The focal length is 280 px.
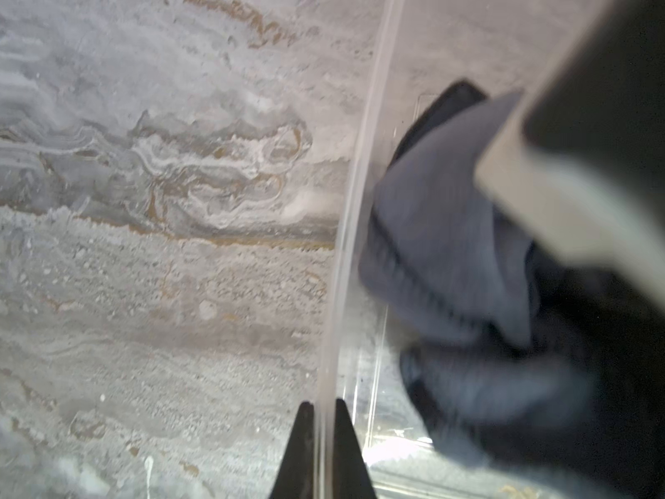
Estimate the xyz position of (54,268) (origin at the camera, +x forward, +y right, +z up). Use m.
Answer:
(0.159, -0.163, -0.010)

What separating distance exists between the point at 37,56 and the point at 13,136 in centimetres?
4.8

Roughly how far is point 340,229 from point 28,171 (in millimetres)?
189

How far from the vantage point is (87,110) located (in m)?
0.164

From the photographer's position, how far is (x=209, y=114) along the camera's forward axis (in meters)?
0.161

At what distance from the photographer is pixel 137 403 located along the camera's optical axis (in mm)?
152

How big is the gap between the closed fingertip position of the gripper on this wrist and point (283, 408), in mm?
67

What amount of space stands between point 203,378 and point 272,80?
6.38 inches

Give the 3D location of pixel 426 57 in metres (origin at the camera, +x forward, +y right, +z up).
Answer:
(0.159, 0.052, 0.100)

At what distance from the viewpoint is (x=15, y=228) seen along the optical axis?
161 mm

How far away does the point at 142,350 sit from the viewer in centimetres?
15.4

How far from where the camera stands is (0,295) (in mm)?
159

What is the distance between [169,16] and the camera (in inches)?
6.52

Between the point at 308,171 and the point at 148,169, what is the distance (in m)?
0.093

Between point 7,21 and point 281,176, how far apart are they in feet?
0.639

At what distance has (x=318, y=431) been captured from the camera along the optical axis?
0.075 meters

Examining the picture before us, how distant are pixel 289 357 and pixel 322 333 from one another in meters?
0.022

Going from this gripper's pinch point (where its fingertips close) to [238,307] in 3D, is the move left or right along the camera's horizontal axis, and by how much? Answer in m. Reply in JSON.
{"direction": "left", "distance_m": 0.050}

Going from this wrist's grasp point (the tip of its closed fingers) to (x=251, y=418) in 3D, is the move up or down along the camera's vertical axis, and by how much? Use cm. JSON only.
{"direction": "down", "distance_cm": 3.4}

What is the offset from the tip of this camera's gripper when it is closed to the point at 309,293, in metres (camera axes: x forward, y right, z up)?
(0.059, -0.011, 0.029)

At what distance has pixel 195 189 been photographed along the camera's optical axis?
159mm

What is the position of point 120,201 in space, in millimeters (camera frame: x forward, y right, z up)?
(160, -123, 26)
